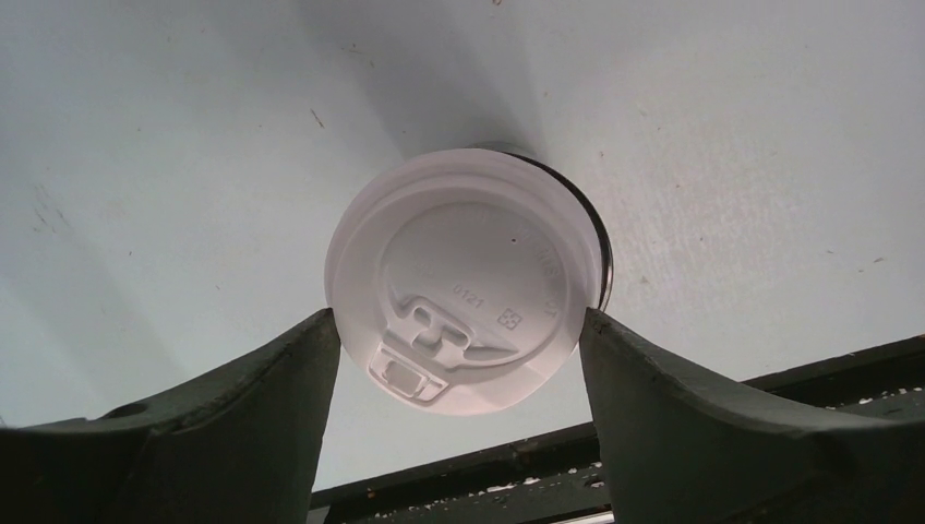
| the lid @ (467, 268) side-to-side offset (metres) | right by 0.002 |
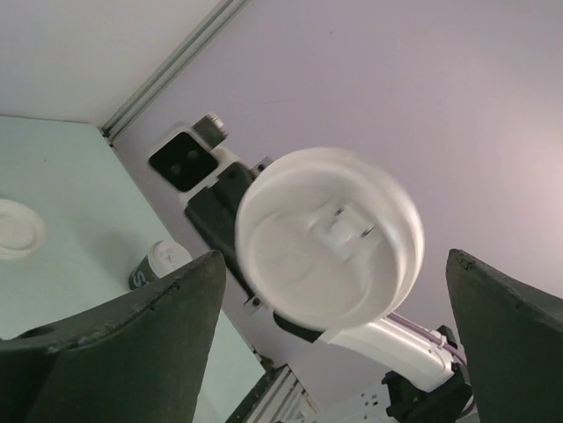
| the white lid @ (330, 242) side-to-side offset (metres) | left by 0.002 |
